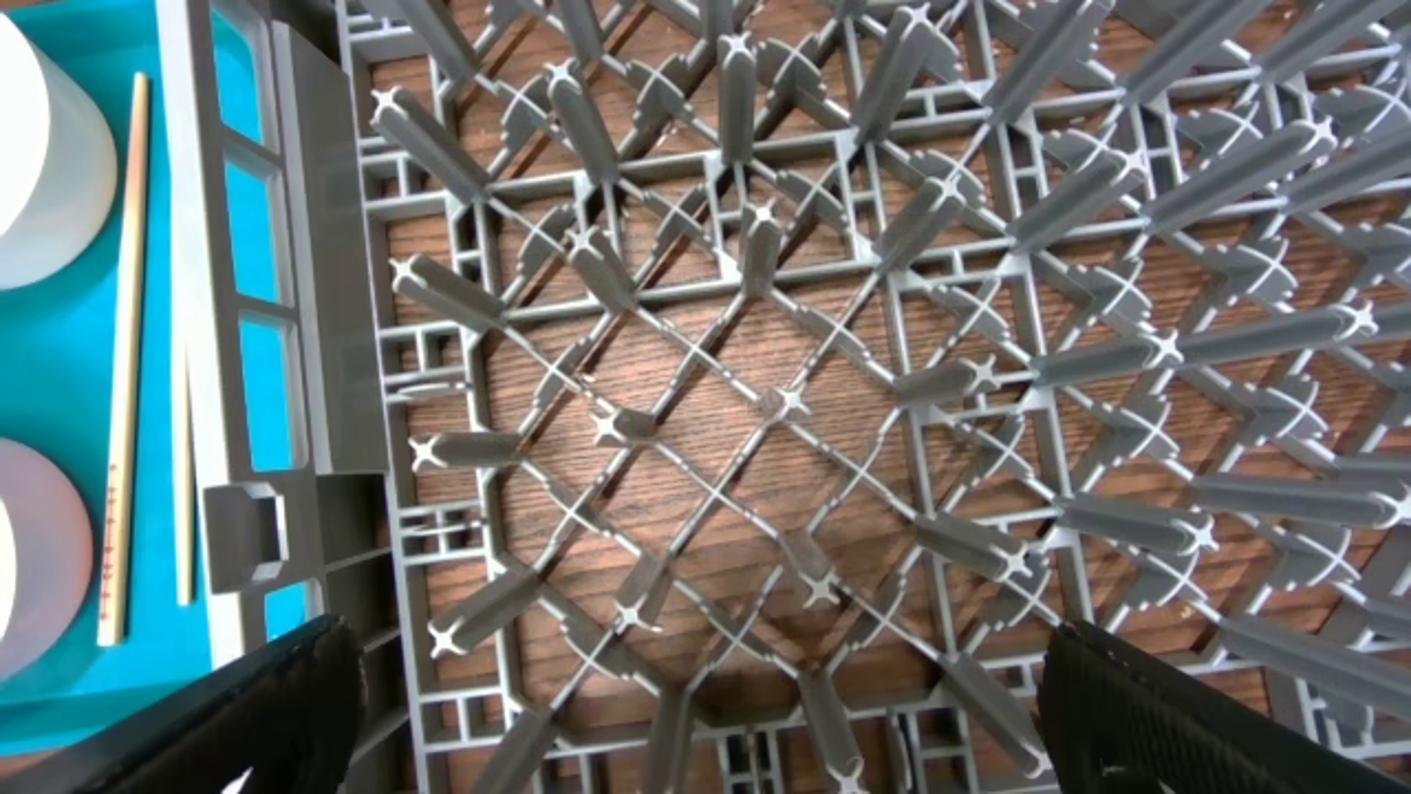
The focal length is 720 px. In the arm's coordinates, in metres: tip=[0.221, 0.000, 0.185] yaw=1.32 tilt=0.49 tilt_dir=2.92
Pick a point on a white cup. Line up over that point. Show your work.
White cup: pixel (56, 140)
Where the gripper would land: (708, 516)
Gap right in the image ~ -0.245 m
Gap up in the image ~ 0.138 m
Image right, in the arm's axes = (cos(yaw), sin(yaw)) = (cos(1.32), sin(1.32)) = (0.248, 0.969)
Image up, in the arm's axes = (-sin(yaw), cos(yaw)) = (-0.969, 0.248)
Move = gap right * image right + gap up * image up = -0.245 * (0.248, 0.969) + 0.138 * (-0.969, 0.248) = (-0.194, -0.203) m
Goal = tip + move = (0.221, 0.000) + (-0.194, -0.203) = (0.027, -0.203) m
Distance to move = sqrt((-0.194)**2 + (-0.203)**2) = 0.281 m
Lined up already (within 0.02 m)? 0.281 >= 0.02, so no
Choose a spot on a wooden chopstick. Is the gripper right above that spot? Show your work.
Wooden chopstick: pixel (135, 188)
Where the gripper would land: (708, 516)
Gap right in the image ~ -0.244 m
Gap up in the image ~ 0.131 m
Image right, in the arm's axes = (cos(yaw), sin(yaw)) = (cos(1.32), sin(1.32)) = (0.248, 0.969)
Image up, in the arm's axes = (-sin(yaw), cos(yaw)) = (-0.969, 0.248)
Move = gap right * image right + gap up * image up = -0.244 * (0.248, 0.969) + 0.131 * (-0.969, 0.248) = (-0.187, -0.204) m
Goal = tip + move = (0.221, 0.000) + (-0.187, -0.204) = (0.034, -0.204) m
Distance to move = sqrt((-0.187)**2 + (-0.204)**2) = 0.277 m
Lined up (within 0.02 m)? 0.277 >= 0.02, so no
